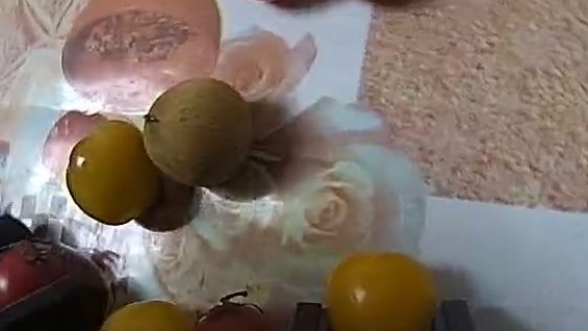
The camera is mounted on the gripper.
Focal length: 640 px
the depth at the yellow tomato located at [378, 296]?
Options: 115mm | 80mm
115mm
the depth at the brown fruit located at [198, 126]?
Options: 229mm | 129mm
129mm
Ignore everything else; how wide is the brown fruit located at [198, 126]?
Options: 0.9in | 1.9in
0.9in
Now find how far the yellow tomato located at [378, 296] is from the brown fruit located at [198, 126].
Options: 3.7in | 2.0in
2.0in
